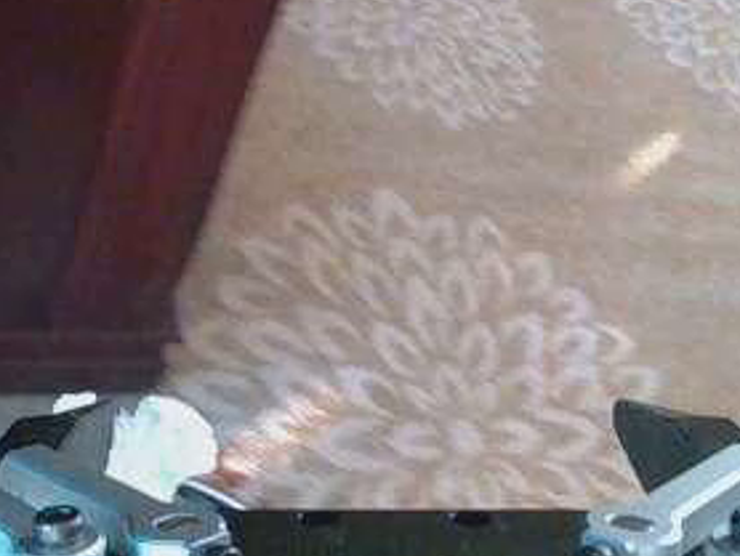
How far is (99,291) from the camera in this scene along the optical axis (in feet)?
1.98

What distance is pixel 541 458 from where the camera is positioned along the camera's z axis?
82.1 centimetres

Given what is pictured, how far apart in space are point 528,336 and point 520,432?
0.09 meters

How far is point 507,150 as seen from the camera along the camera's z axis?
3.308ft

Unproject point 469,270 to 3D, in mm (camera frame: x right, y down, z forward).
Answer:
(84, -8, 894)

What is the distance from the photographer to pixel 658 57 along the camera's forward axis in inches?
48.79

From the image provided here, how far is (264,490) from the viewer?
69.5cm

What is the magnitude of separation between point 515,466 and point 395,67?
15.95 inches

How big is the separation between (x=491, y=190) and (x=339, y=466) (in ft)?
1.11

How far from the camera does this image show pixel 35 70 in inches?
27.76

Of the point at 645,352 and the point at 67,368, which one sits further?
the point at 645,352

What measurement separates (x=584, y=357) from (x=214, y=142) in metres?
0.47

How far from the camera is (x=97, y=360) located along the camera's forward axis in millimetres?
642

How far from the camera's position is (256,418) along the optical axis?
2.374ft

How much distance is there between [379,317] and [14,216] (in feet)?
0.99

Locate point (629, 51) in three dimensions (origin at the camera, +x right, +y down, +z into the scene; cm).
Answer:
(30.5, -26.7, 121.9)

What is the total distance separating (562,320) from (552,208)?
0.13 m

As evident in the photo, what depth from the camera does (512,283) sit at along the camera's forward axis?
2.987 ft

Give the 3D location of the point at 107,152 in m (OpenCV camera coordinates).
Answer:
(-0.135, -0.065, 0.526)

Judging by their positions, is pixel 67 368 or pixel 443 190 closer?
pixel 67 368
